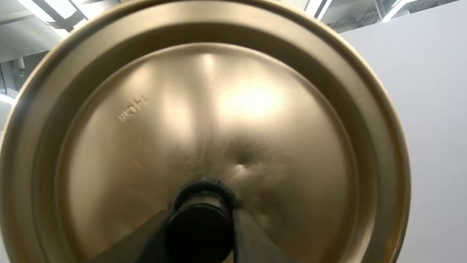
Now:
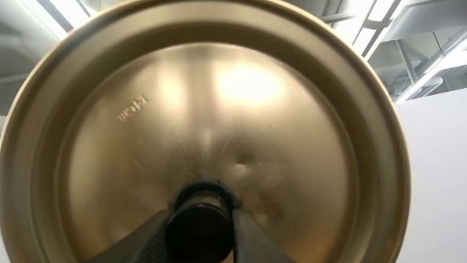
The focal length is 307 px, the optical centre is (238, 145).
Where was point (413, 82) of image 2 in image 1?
[381, 16]
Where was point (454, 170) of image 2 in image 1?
[409, 94]
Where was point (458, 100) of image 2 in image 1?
[415, 24]
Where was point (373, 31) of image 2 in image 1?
out of view
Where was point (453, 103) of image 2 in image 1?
[410, 27]
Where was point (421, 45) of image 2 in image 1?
out of view
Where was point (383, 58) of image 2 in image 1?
out of view
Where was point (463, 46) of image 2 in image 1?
out of view
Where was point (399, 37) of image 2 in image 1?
out of view
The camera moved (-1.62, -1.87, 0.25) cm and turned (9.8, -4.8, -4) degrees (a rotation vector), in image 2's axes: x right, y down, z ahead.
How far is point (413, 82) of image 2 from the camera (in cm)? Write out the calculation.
Match in image 1: (381, 16)
Lens distortion: small
Corrected for the turn = (381, 16) rotated by (-9.8, 4.8, 4) degrees = (412, 81)
Disparity in x = 412 - 413 = -1 px, too small to triangulate
Depth: about 322.7 cm
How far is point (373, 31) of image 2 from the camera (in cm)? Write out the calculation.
Match in image 1: out of view, so can't triangulate
Depth: about 192.4 cm
